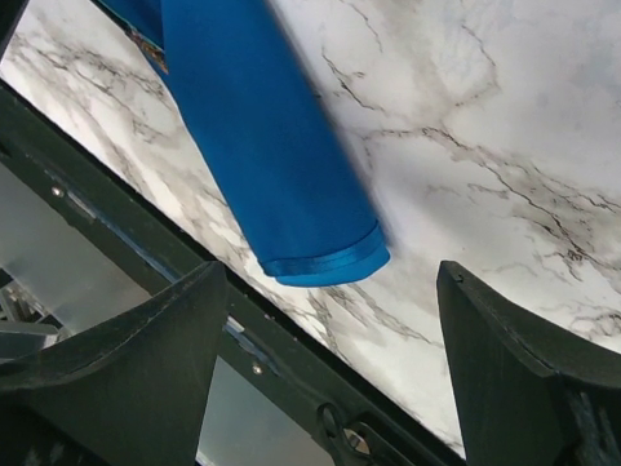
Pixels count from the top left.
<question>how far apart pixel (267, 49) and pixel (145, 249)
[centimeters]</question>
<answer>28.3</answer>
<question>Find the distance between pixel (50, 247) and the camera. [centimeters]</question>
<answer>60.5</answer>
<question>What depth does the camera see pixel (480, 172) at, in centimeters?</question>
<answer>18.2</answer>
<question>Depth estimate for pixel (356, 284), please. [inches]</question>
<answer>10.9</answer>
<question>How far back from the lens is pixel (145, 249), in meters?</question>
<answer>0.438</answer>
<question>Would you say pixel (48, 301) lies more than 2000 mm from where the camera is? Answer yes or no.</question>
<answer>no</answer>
